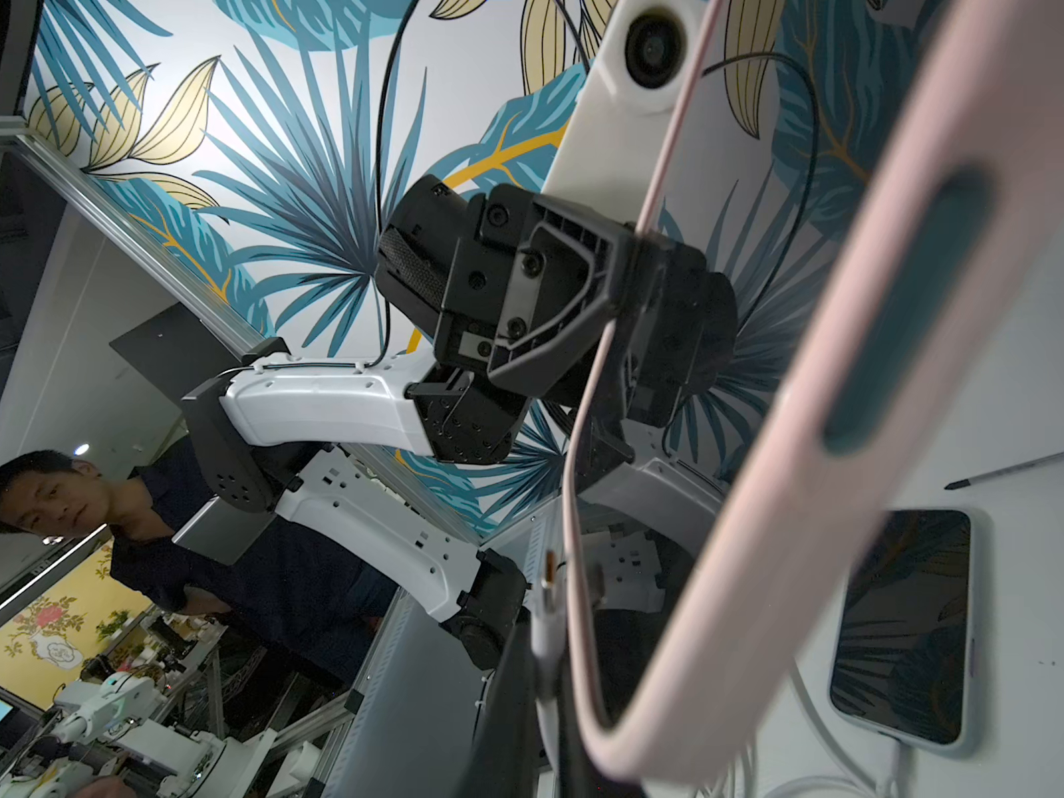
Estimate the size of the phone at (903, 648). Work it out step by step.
Physical size ~ 14.7 cm
Edge pixels: (894, 736), (919, 510)
Size in the image = sqrt((919 - 894)**2 + (736 - 510)**2) = 227 px
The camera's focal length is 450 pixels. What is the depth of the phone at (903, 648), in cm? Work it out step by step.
Distance = focal length * physical size / size in the image = 450 * 14.7 / 227 = 29.1 cm
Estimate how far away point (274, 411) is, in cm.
34.7
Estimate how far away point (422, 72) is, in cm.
53.0
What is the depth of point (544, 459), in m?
0.791
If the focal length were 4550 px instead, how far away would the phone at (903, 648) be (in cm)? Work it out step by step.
Distance = focal length * physical size / size in the image = 4550 * 14.7 / 227 = 294.6 cm
